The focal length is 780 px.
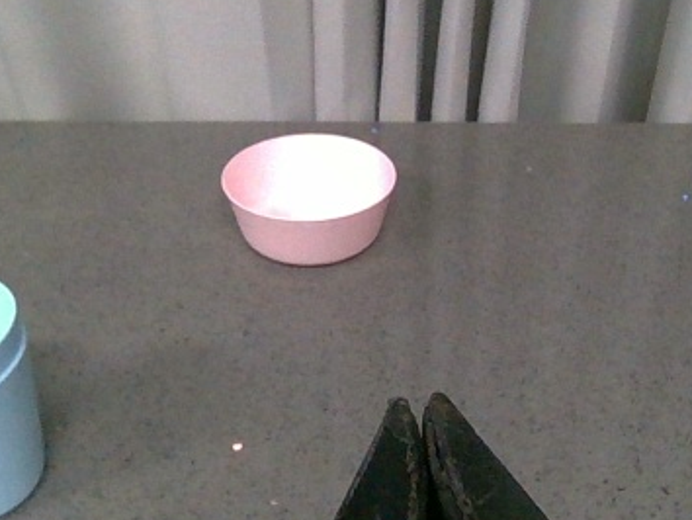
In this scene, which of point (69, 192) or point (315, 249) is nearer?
point (315, 249)

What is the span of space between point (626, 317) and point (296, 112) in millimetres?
359

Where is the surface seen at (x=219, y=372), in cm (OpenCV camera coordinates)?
(-7.0, 6.2, 43.6)

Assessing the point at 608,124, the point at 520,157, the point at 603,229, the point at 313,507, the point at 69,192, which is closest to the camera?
the point at 313,507

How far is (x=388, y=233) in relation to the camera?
551 millimetres

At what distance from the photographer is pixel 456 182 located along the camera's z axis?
614 mm

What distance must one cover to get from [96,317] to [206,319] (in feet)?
0.222

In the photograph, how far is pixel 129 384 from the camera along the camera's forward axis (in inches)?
16.86

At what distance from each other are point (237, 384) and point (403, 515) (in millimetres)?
359

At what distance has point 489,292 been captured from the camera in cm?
49.4

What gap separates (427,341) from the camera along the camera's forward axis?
456mm

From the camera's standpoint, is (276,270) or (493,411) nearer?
(493,411)

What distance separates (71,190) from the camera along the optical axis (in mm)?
605

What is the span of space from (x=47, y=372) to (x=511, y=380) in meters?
0.257

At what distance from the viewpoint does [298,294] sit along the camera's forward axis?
494 mm

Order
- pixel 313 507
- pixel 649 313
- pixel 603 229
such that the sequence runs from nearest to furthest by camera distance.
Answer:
pixel 313 507, pixel 649 313, pixel 603 229

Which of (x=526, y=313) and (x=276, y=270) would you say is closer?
(x=526, y=313)

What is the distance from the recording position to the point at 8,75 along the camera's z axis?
0.690 meters

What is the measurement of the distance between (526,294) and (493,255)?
4.7 centimetres

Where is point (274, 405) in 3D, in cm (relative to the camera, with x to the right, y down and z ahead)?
(-3.8, 7.7, 41.4)

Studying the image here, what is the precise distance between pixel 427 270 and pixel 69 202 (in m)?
0.279

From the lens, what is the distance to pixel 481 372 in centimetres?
43.4

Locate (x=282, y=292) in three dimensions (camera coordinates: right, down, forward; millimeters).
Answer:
(-40, 20, 496)
